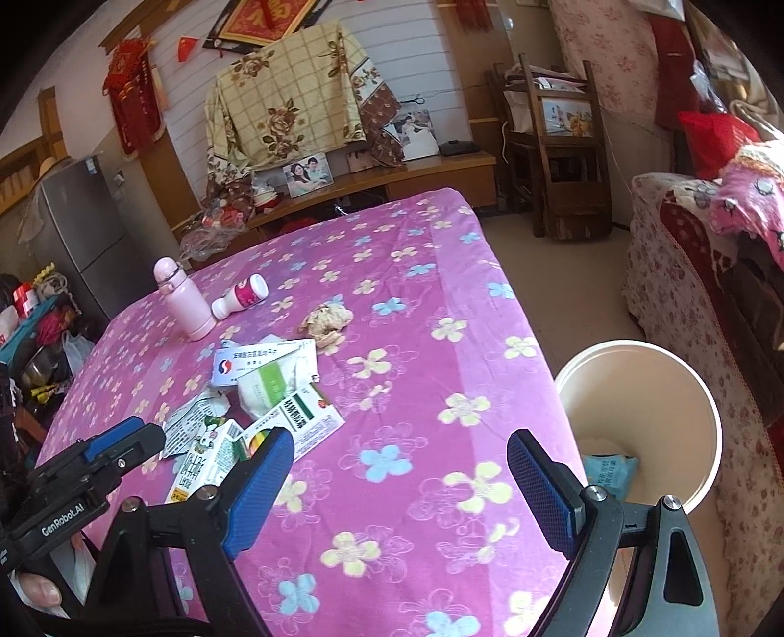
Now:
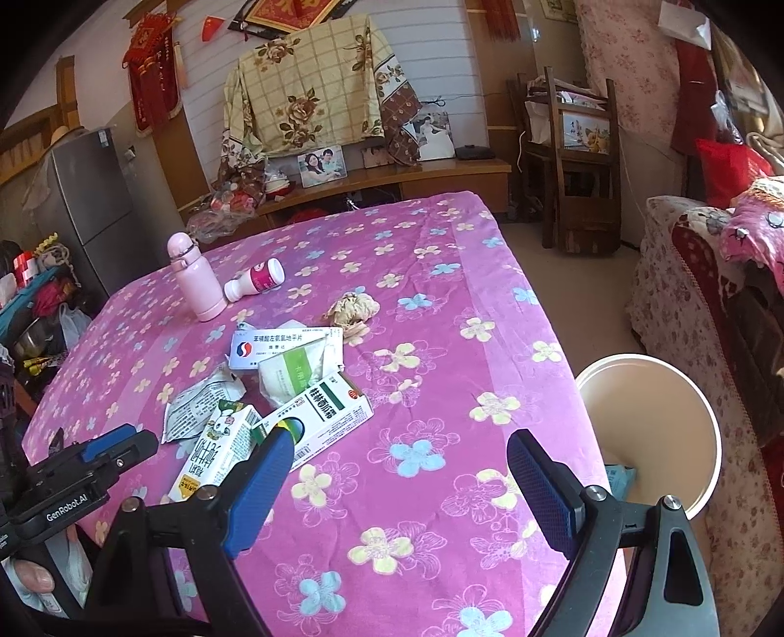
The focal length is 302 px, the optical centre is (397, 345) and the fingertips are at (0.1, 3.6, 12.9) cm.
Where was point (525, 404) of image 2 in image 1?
[495, 403]
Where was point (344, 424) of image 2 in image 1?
[316, 433]
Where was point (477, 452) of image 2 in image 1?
[444, 455]
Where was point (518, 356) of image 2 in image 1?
[490, 354]
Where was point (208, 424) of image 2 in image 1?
[195, 439]
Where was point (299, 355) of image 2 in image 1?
[273, 369]
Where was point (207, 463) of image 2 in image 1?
[194, 476]
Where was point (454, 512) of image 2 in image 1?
[420, 516]
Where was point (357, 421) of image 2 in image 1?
[329, 429]
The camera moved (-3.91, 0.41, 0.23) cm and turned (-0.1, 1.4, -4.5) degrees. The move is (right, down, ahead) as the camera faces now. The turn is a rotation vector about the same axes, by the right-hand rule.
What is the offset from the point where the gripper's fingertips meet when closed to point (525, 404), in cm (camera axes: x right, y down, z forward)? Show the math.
Same point in image 1: (495, 403)
Lens distortion: too large to triangulate
Depth ≈ 25.0 cm
Right of the camera ≈ 11.5 cm
Down from the camera ≈ 5.2 cm
Offset = (right, down, depth) - fingertips = (11.5, 5.2, 25.0) - (0.1, 3.6, 12.9) = (11.4, 1.6, 12.1) cm
Would closing now pinch that exact spot? no
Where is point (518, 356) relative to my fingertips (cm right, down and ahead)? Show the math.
Same point in image 1: (490, 354)
Lens distortion: too large to triangulate
Depth ≈ 29.0 cm
Right of the camera ≈ 12.4 cm
Down from the camera ≈ 1.1 cm
Offset = (right, down, depth) - fingertips = (12.4, 1.1, 29.0) - (0.1, 3.6, 12.9) = (12.3, -2.5, 16.1) cm
Would closing now pinch that exact spot? no
